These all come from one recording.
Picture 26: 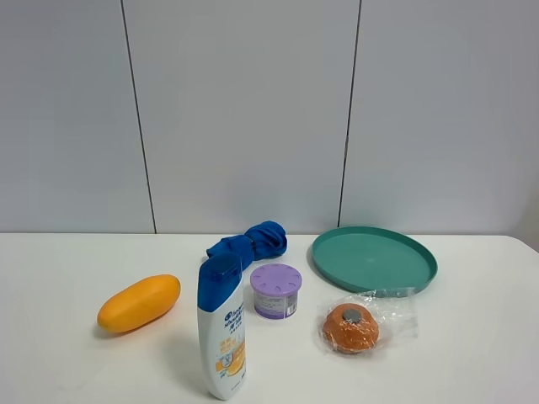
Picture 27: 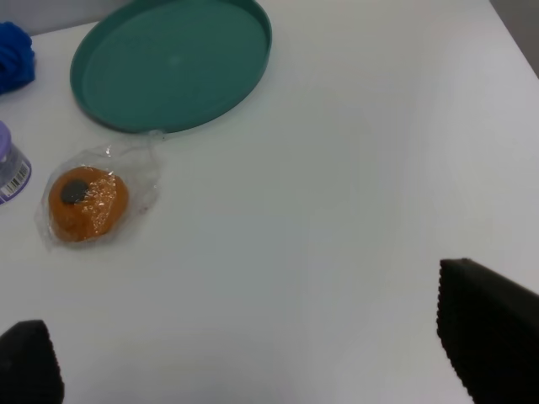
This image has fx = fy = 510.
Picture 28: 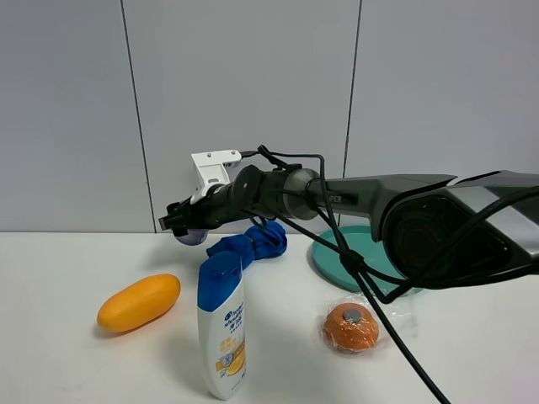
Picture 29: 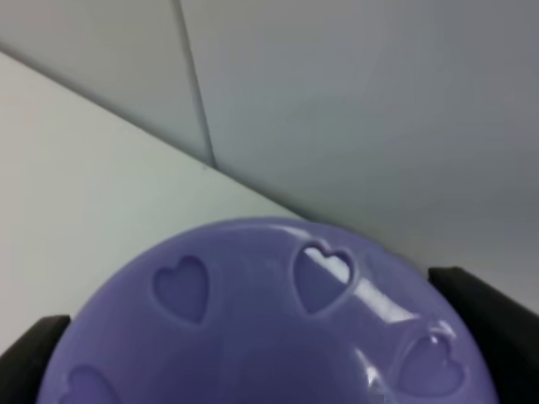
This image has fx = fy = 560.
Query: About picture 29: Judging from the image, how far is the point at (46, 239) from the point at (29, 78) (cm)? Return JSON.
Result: {"answer_cm": 11.4}
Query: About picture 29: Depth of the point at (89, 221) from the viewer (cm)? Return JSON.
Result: {"answer_cm": 22.3}
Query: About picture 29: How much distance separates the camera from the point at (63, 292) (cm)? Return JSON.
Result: {"answer_cm": 20.0}
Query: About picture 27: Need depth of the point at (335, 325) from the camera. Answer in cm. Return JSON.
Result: {"answer_cm": 35.4}
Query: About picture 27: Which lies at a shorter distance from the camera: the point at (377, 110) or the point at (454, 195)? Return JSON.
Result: {"answer": "point at (454, 195)"}
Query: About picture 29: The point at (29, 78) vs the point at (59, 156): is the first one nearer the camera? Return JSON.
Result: {"answer": false}
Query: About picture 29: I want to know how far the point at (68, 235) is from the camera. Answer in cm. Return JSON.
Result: {"answer_cm": 21.8}
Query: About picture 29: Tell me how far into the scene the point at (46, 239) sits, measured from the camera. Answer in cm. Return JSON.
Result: {"answer_cm": 21.7}
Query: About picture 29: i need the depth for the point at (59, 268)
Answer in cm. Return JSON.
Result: {"answer_cm": 20.7}
